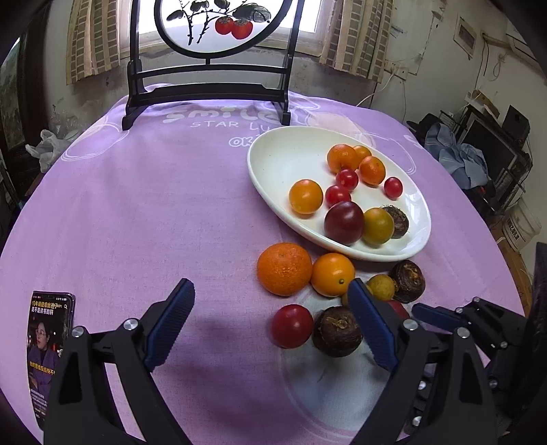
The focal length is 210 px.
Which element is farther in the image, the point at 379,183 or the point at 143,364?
the point at 379,183

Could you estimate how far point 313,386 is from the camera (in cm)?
12.1

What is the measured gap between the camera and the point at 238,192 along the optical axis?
0.786ft

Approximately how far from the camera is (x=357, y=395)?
11.6 cm

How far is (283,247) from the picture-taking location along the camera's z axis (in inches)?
6.49

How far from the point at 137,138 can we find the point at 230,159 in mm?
184

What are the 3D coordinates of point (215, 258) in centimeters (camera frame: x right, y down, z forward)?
(-4.9, 3.0, 18.2)

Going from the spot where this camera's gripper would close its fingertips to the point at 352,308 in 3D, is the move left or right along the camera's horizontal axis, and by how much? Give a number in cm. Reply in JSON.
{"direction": "right", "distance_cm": 4.5}

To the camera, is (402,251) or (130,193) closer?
(402,251)

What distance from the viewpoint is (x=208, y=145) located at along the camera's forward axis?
0.969ft

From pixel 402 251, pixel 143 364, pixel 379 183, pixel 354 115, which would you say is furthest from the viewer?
pixel 354 115

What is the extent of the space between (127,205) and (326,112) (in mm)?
467

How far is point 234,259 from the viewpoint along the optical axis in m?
0.185

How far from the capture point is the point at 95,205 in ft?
0.627

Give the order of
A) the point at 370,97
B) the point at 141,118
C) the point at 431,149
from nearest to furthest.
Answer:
the point at 141,118 < the point at 431,149 < the point at 370,97

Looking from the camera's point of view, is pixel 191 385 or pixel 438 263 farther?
pixel 438 263

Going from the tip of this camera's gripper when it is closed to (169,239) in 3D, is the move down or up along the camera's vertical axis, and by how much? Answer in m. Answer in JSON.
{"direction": "up", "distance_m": 0.021}

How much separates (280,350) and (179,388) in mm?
83

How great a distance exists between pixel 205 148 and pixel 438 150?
1.152 metres

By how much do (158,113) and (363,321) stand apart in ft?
1.683

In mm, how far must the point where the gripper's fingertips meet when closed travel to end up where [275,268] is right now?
23

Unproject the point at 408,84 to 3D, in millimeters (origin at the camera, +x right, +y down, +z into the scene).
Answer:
(850, -870, 862)

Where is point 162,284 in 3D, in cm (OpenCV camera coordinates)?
(-9.2, 5.0, 15.7)

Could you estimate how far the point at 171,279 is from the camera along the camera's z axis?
0.529 ft

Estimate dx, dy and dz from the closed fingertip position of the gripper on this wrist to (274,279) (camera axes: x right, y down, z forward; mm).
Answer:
(3, 5, 21)

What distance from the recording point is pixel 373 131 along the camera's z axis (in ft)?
1.416

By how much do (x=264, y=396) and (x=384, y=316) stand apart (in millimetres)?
106
